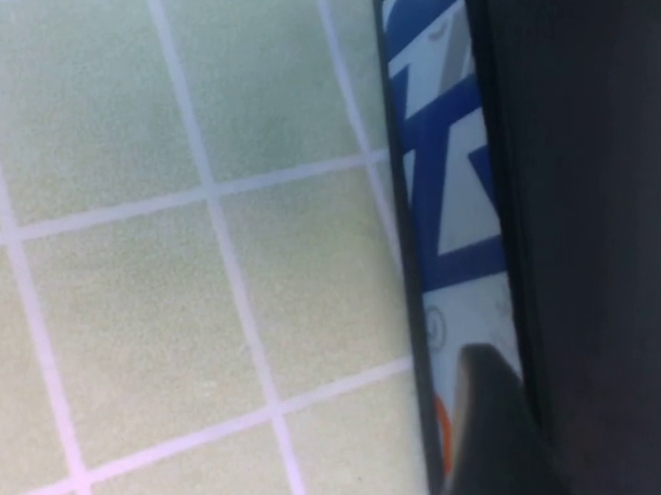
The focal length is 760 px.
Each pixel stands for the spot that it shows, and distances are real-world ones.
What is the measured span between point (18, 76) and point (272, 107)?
5.1 cm

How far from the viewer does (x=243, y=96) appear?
166mm

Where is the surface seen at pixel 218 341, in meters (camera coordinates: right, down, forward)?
(-0.023, 0.019, 0.153)

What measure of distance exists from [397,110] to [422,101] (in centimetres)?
1.4

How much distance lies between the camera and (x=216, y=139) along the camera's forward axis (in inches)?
6.38

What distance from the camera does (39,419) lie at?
0.456 ft

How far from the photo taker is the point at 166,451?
146 millimetres

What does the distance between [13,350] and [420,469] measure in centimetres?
8.5

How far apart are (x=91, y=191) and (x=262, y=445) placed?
2.37 inches

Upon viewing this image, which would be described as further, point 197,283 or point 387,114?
point 387,114

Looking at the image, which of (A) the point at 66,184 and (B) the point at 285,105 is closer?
(A) the point at 66,184

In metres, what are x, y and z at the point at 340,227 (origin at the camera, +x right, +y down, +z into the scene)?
(0.002, -0.004, 0.168)

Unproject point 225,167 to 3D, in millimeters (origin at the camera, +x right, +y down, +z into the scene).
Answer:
(-22, -17, 161)

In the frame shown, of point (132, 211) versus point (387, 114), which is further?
point (387, 114)

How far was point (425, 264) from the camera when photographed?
0.167 meters

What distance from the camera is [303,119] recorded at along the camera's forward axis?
0.559ft

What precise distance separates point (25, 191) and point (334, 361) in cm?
7.0

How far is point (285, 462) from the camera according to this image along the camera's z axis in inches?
6.04

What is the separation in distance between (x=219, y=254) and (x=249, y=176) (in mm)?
19

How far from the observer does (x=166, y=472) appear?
145mm

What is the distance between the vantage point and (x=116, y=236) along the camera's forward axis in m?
0.150
